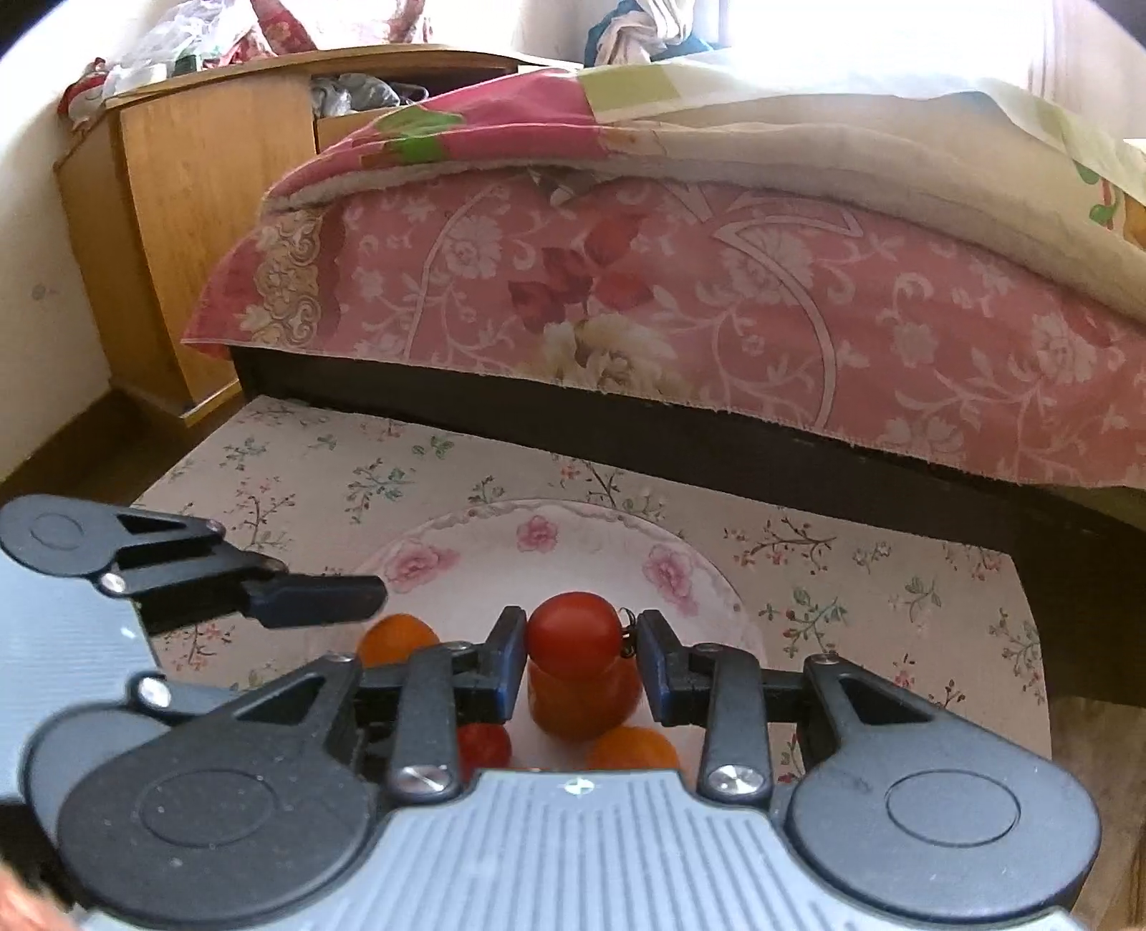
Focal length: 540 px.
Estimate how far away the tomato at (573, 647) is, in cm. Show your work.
Physical span ~ 2.4 cm
Edges: (573, 592), (573, 679)
Apparent span = 679 - 592 = 87 px
Depth = focal length * physical span / apparent span = 540 * 2.4 / 87 = 14.9 cm
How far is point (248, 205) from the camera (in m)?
0.615
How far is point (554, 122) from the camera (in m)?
0.225
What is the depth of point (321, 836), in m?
0.043
